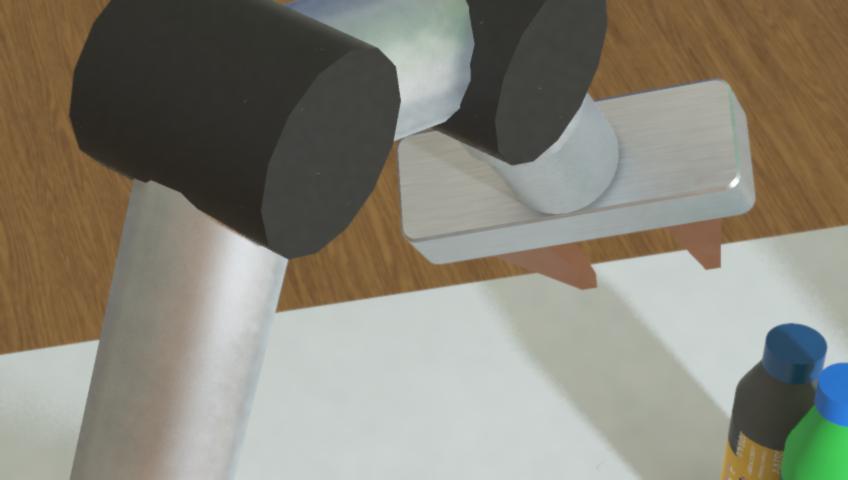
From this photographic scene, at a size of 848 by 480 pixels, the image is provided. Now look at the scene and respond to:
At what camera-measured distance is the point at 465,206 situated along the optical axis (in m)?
1.008

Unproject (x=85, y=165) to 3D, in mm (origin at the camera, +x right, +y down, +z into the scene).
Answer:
(-410, -90, 2952)

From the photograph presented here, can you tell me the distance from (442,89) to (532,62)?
1.49 inches

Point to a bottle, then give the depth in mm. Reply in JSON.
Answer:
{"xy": [773, 402], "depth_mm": 1183}

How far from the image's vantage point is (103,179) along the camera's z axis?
9.622ft

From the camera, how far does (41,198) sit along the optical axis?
2899 mm

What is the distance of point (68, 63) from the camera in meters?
3.115

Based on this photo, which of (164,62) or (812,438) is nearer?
(164,62)

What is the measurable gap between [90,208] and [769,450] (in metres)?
1.792

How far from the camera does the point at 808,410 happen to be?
3.883 ft

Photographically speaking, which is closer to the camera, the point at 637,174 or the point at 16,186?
the point at 637,174

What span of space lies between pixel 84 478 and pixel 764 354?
1.529ft

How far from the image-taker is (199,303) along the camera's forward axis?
0.774m

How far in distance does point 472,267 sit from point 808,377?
5.461 feet

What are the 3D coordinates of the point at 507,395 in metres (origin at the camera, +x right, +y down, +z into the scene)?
(0.045, 0.084, 1.319)

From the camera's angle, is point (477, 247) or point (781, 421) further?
point (781, 421)

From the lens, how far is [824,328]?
1.374 meters

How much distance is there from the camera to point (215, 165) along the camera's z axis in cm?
74.2
